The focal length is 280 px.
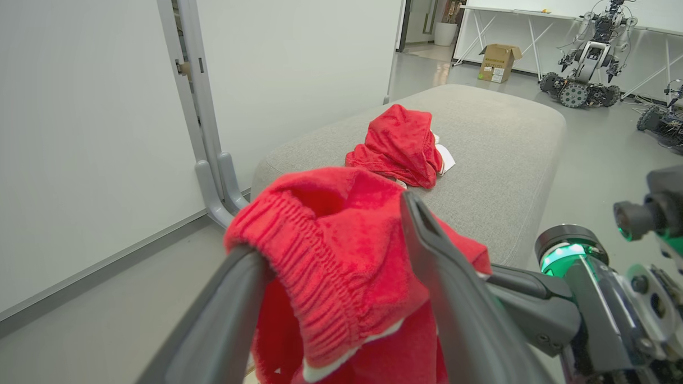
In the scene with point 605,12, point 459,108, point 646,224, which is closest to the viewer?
point 646,224

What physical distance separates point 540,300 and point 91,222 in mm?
811

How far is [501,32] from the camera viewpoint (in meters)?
3.293

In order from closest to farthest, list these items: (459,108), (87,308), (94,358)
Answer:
1. (94,358)
2. (87,308)
3. (459,108)

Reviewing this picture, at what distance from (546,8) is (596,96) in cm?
130.4

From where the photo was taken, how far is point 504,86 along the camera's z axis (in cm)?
292.1

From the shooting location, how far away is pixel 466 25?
3.514 m

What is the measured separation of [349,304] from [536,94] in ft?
11.524

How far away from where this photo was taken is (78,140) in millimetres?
523

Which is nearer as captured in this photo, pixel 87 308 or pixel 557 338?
pixel 557 338

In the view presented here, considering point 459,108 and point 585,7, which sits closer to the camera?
point 459,108

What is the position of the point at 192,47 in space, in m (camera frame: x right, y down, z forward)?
(-0.350, -0.341, 0.624)

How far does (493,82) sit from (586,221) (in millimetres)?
2521

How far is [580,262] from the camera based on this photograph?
6.14 inches

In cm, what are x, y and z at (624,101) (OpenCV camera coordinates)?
(283.6, -90.2, 260.9)

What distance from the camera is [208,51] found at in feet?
2.141

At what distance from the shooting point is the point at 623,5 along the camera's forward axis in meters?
2.211

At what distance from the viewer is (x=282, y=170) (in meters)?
0.564

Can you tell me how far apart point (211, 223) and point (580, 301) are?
923 mm

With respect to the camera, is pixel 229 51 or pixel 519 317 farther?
pixel 229 51

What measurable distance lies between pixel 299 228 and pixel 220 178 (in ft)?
2.675

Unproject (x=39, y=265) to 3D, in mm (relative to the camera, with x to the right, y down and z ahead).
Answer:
(-643, 158, 546)

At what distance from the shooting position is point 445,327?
6.7cm
